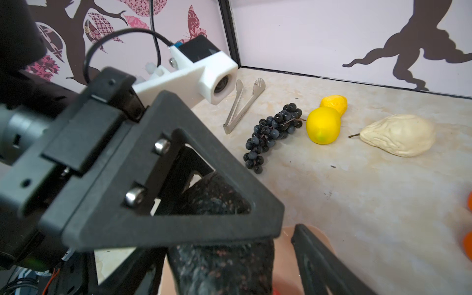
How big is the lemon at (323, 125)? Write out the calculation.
Physical size ~ 7.2 cm
Edge pixels: (323, 106), (323, 144)
Apparent size = 144 - 106 = 38 px
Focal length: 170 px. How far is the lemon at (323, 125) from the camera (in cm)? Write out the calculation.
Depth = focal length * physical size / apparent size = 170 * 7.2 / 38 = 32.2 cm
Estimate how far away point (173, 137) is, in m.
0.077
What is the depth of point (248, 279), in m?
0.066
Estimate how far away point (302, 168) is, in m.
0.321
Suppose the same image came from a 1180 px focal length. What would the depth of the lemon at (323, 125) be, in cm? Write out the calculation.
Depth = focal length * physical size / apparent size = 1180 * 7.2 / 38 = 223.6 cm
